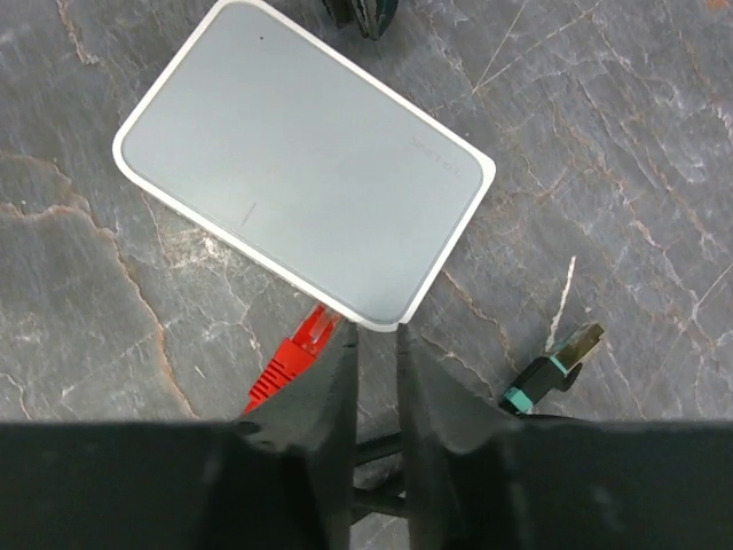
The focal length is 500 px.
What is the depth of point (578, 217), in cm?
19.3
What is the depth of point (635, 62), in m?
0.20
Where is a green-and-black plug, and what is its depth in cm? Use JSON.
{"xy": [552, 376], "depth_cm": 17.9}
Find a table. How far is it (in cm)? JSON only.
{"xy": [701, 172], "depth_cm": 20.5}
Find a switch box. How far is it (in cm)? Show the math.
Location: (300, 160)
Endpoints: (165, 70), (446, 257)
Apparent size = √((446 − 165)² + (257 − 70)²) = 338 px
Real size ≈ 11.0 cm
Depth = focal length × real size / apparent size = 500 × 11.0 / 338 = 16.3 cm
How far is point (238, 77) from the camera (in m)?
0.16
